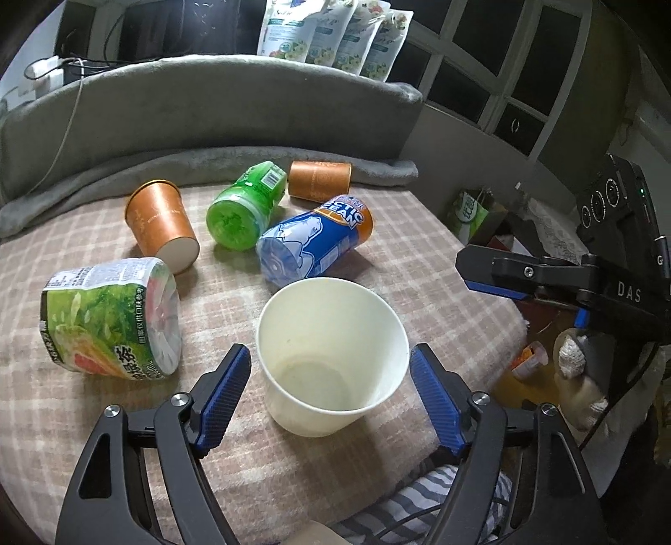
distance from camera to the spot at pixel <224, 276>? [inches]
9.6 inches
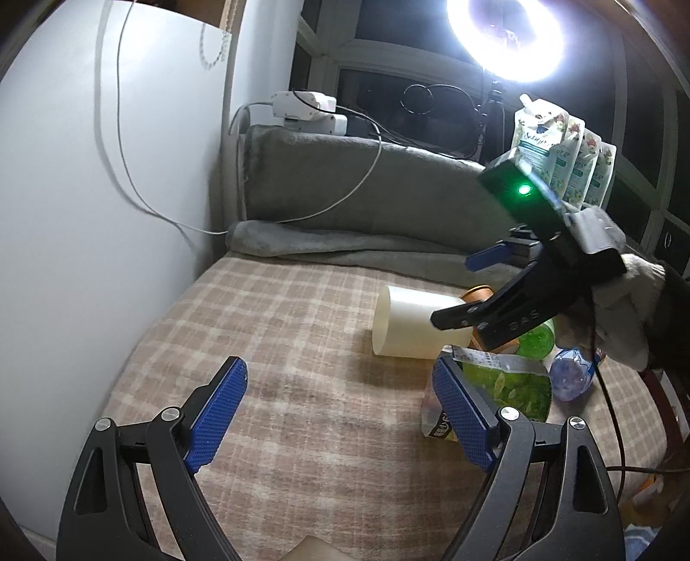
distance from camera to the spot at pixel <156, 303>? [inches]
12.2 inches
